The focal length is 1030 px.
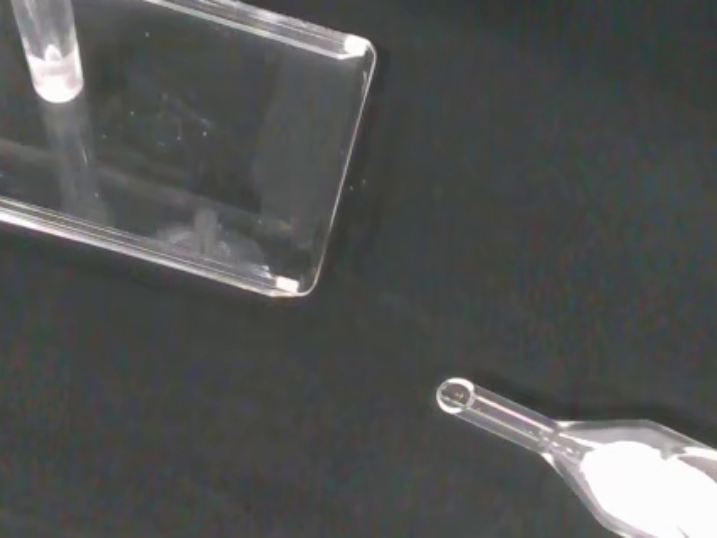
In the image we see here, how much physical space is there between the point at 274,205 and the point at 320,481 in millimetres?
90

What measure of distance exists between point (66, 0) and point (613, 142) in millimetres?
193

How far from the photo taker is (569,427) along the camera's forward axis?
0.34 meters

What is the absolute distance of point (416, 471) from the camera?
32.4 centimetres

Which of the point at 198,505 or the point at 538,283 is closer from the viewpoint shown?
the point at 198,505

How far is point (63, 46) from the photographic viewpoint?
30.5cm

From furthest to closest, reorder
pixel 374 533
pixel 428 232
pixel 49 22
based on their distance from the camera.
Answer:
pixel 428 232
pixel 374 533
pixel 49 22

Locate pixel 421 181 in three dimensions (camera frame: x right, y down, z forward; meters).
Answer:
(0.022, -0.030, 0.352)

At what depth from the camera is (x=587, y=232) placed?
0.36 metres

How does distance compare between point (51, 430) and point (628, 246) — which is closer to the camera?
point (51, 430)

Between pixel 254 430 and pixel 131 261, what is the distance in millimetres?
66

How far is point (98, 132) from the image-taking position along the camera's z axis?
0.34m

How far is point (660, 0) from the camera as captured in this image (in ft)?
1.28

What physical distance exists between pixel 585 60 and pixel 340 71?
0.09 metres

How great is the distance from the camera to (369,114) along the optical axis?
1.165ft

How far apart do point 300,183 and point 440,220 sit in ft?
0.16

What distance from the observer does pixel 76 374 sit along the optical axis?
313 millimetres

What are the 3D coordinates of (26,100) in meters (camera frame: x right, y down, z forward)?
(-0.109, -0.055, 0.333)

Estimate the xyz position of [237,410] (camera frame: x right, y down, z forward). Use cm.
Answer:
(-3.7, 4.4, 31.9)

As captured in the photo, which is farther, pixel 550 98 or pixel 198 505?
pixel 550 98

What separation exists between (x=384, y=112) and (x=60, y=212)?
0.377 ft

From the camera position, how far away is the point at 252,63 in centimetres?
35.2

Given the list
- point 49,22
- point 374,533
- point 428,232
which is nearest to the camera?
point 49,22
